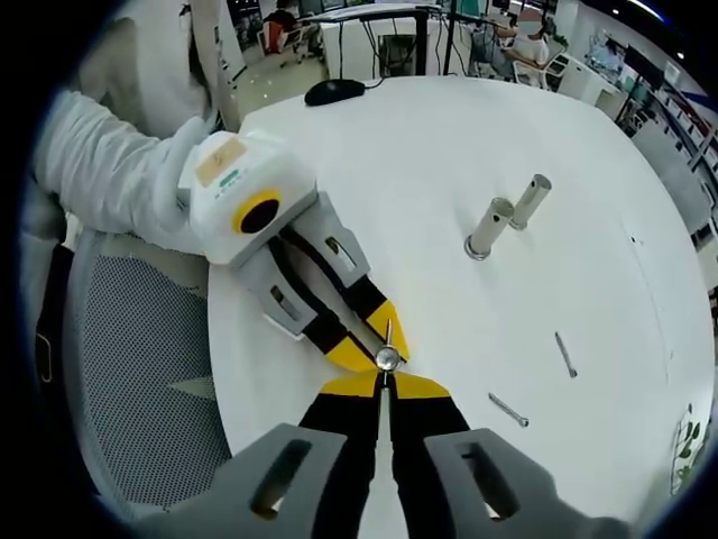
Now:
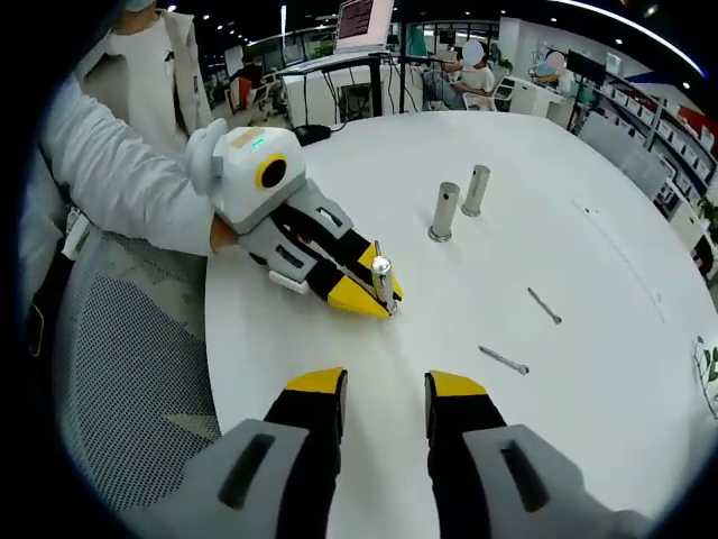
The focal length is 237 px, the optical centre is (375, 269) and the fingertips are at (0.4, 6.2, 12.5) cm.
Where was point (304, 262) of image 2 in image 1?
[302, 313]
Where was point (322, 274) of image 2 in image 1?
[322, 328]
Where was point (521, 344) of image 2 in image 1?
[530, 394]
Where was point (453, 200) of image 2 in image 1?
[504, 223]
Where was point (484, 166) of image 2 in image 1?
[544, 178]
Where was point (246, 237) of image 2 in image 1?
[236, 269]
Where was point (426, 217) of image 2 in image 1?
[466, 223]
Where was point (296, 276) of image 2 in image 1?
[292, 328]
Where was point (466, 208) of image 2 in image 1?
[513, 220]
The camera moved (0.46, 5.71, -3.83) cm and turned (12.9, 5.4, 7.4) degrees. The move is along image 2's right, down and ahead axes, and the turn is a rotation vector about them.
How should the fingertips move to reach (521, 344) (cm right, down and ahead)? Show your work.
Same point in image 1: (530, 394)
Lens distortion: too large to triangulate
Depth by eye ≈ 17.6 cm
Right of the camera ≈ 13.1 cm
Down from the camera ≈ 6.7 cm
From the fingertips = (right, down, depth) - fingertips = (13.1, 6.7, 17.6) - (0.4, 6.2, 12.5) = (12.7, 0.5, 5.1) cm
Between the fingers? no
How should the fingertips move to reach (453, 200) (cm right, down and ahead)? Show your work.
Same point in image 1: (504, 223)
Lens distortion: significant, but it mostly cancels in the depth
Corrected for the turn = (504, 223) rotated by (-12.9, -5.4, -7.4) degrees = (471, 264)
Shift in y = 264 - 200 = 64 px
Pixels from centre = 264 - 269 = -5 px
Depth = (focal length × move down - pixels from centre × move ahead) / shift = (237 × 5.71 - (-5) × (-3.83)) / 64 = (1353.27 - 19.15) / 64 = 1334.12 / 64 = 20.8 cm
Right of the camera ≈ 7.4 cm
Down from the camera ≈ -6.5 cm
From the fingertips = (right, down, depth) - fingertips = (7.4, -6.5, 20.8) - (0.4, 6.2, 12.5) = (7.0, -12.7, 8.3) cm
Between the fingers? no
